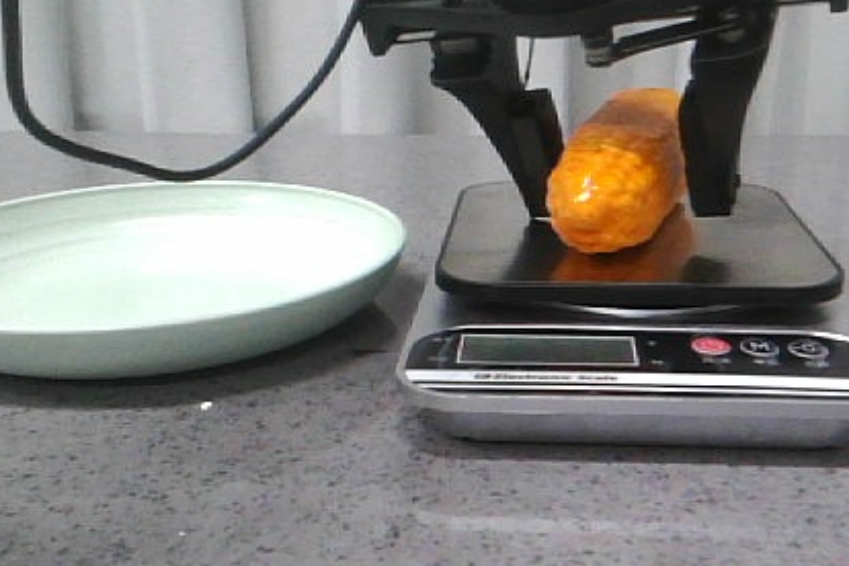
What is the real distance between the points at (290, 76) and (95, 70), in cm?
15.8
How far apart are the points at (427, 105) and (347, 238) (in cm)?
40.3
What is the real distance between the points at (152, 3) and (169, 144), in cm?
10.0
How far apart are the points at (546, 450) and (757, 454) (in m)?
0.060
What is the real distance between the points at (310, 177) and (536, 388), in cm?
58.0
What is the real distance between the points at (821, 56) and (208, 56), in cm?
47.3
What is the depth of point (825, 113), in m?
0.812
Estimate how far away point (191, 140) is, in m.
0.766
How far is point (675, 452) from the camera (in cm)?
28.9
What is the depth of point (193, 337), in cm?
31.1
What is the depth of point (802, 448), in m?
0.285
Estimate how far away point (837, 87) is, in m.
0.803
